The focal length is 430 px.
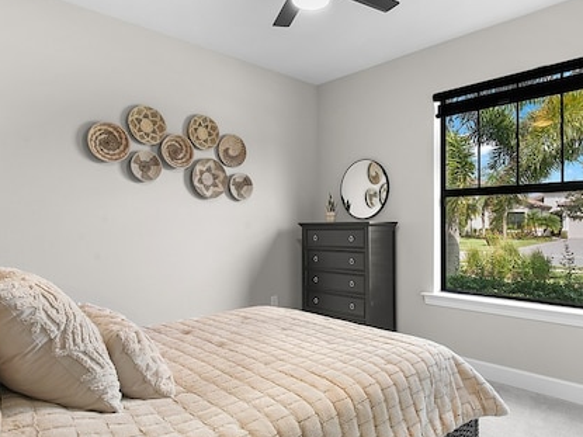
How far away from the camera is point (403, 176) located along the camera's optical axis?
373cm

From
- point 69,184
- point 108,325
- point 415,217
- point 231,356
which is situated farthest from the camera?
point 415,217

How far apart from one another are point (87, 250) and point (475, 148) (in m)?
3.01

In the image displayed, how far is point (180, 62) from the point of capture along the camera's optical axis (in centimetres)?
350

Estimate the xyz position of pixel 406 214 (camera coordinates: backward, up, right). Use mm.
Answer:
(-3696, 32, 999)

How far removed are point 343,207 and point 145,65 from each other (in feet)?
7.00

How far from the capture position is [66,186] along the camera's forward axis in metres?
2.91

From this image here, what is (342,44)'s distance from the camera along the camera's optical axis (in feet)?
11.6

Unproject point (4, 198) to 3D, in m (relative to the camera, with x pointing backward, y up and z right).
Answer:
(-2.67, 0.12, -1.75)

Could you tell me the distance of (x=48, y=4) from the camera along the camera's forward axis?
2874 millimetres

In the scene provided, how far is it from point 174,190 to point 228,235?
618 millimetres

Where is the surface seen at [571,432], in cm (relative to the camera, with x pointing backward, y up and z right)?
(-231, -119, 156)

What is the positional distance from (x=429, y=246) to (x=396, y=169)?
741 millimetres

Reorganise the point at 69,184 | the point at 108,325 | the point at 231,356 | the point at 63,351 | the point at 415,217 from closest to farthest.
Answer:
the point at 63,351, the point at 108,325, the point at 231,356, the point at 69,184, the point at 415,217

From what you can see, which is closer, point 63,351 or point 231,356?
point 63,351

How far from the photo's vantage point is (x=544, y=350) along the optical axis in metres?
2.87

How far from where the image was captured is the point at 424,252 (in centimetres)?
357

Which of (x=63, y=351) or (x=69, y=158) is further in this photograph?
(x=69, y=158)

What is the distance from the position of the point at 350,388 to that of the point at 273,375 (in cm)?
27

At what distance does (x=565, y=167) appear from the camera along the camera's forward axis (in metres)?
2.91

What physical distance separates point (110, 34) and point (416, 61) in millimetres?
2397

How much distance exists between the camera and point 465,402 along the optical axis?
183 cm

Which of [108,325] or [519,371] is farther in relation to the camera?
[519,371]
